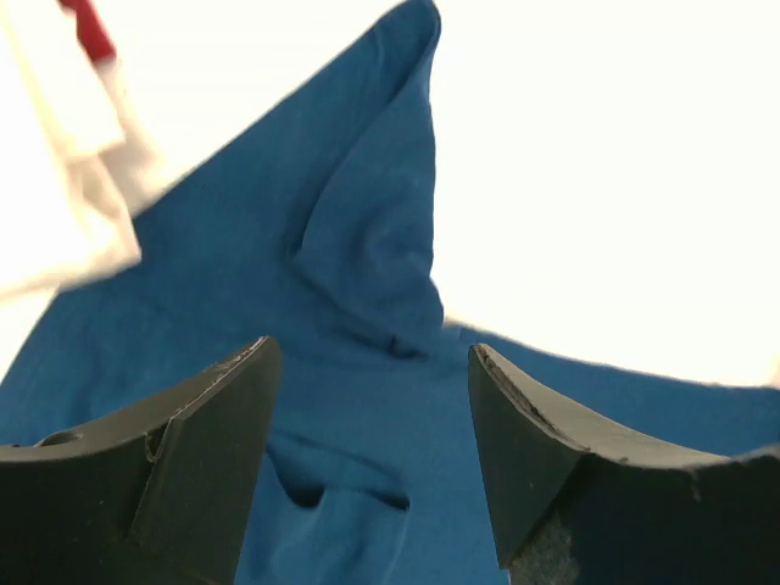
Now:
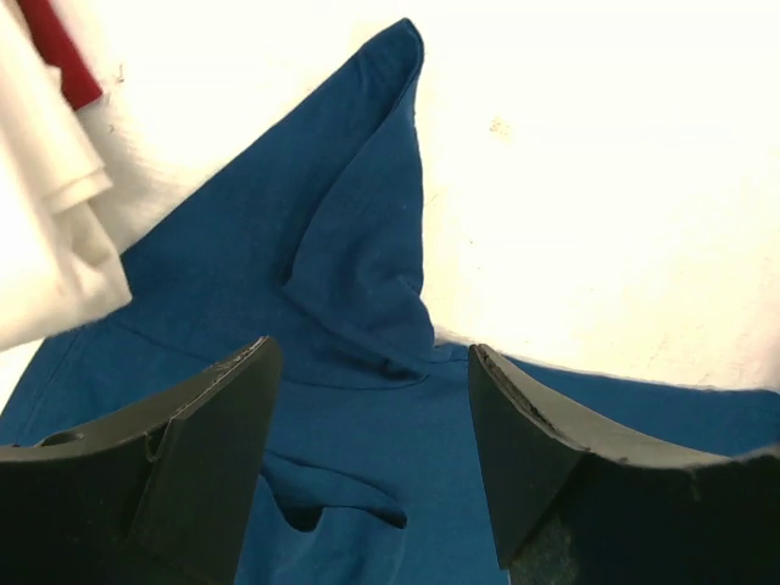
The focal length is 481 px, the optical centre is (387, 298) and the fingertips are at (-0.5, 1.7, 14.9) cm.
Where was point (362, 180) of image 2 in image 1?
[375, 154]
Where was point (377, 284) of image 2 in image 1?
[386, 261]
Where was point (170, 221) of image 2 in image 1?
[181, 189]
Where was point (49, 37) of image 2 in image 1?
out of view
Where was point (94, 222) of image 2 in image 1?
[106, 175]
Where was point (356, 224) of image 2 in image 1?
[368, 198]
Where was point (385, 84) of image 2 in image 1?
[401, 57]
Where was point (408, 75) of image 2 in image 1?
[424, 49]
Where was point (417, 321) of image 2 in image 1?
[426, 300]
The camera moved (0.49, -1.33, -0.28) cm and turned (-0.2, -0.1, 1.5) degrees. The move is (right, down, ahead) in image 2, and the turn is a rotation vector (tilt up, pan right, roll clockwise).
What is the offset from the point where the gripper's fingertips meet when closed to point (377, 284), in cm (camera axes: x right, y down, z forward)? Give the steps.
Match in image 1: (386, 261)
Lens distortion: small
With the camera's turn undone = (386, 261) rotated by (0.2, 0.1, -1.5) degrees = (386, 259)
Disparity in y = 259 − 284 = -25 px
Pixels from centre = 259 − 298 = -39 px
Depth = (focal length × move down − pixels from centre × move ahead) ÷ disparity = (481 × (-1.33) − (-39) × (-0.28)) ÷ (-25) = (-639.73 − 10.92) ÷ (-25) = -650.65 ÷ (-25) = 26.0 cm
Right of the camera = (x − centre x) × depth ÷ focal length = (377 − 387) × 26.0 ÷ 481 = -0.5 cm
Down from the camera = (y − centre y) × depth ÷ focal length = (284 − 298) × 26.0 ÷ 481 = -0.8 cm
From the fingertips = (right, down, depth) − fingertips = (-0.5, -0.8, 26.0) − (-0.5, 1.7, 14.9) = (0.0, -2.5, 11.1) cm
Between the fingers? no
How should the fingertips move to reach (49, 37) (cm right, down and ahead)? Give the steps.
Match in image 1: out of view, so can't triangulate
Depth ≈ 18.3 cm
Right of the camera ≈ -13.1 cm
Down from the camera ≈ -10.1 cm
From the fingertips = (right, down, depth) − fingertips = (-13.1, -10.1, 18.3) − (-0.5, 1.7, 14.9) = (-12.6, -11.8, 3.4) cm
Between the fingers? no
